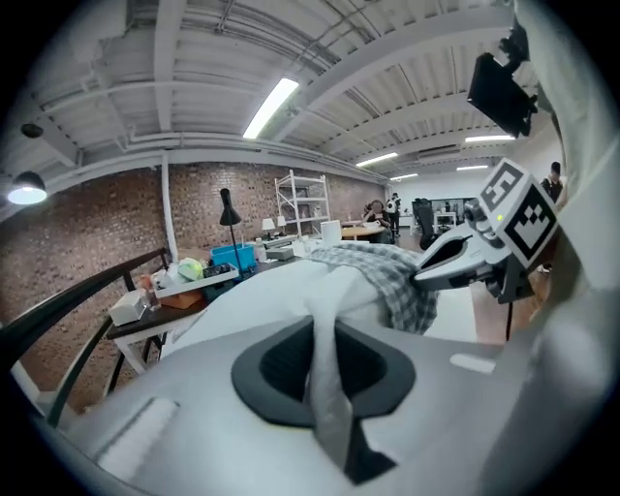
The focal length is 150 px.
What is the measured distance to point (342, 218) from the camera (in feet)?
15.448

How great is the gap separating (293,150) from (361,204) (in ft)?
11.634

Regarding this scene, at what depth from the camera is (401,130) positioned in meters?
2.717

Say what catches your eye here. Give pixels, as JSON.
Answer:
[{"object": "checked cloth", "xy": [388, 277]}]

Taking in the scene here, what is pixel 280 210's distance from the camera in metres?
3.144

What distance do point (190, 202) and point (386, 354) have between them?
3043 mm

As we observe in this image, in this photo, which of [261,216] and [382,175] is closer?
[261,216]

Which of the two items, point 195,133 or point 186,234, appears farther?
point 186,234

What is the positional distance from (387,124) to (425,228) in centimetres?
221.2

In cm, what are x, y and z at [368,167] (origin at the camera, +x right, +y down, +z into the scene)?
(203.5, -295.3, 496.7)

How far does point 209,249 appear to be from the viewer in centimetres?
229.9

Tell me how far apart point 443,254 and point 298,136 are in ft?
12.347

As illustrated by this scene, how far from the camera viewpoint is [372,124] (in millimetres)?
2462

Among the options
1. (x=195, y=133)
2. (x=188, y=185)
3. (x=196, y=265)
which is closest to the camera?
(x=196, y=265)

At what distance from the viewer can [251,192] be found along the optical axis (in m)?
2.775

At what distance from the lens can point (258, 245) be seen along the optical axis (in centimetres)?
109.3

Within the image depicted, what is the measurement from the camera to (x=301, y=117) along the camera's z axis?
6.076ft

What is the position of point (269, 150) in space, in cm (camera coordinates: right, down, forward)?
(-96.9, -205.0, 277.7)
